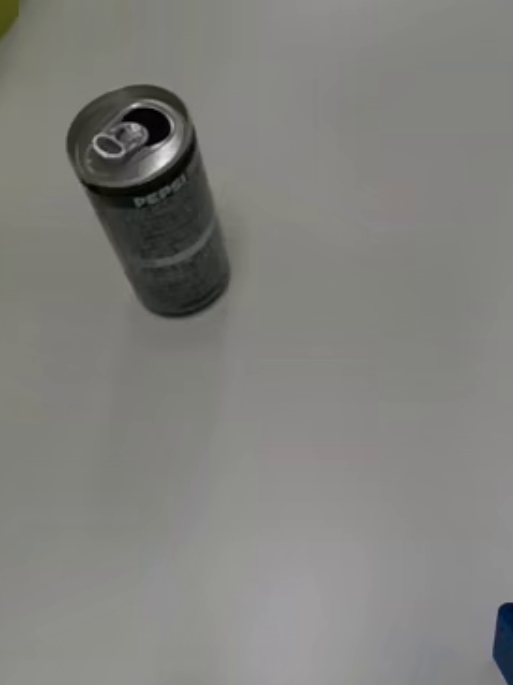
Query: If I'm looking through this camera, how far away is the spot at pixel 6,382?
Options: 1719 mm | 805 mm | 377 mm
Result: 377 mm
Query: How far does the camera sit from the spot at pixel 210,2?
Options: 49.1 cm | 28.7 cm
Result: 49.1 cm
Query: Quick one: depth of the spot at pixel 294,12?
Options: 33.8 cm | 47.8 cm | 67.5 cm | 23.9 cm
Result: 47.8 cm
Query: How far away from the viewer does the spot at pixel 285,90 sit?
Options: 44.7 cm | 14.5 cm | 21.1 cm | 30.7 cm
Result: 44.7 cm
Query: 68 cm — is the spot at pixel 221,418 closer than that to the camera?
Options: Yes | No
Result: Yes
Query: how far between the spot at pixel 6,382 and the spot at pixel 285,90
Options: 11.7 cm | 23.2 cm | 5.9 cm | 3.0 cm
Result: 23.2 cm
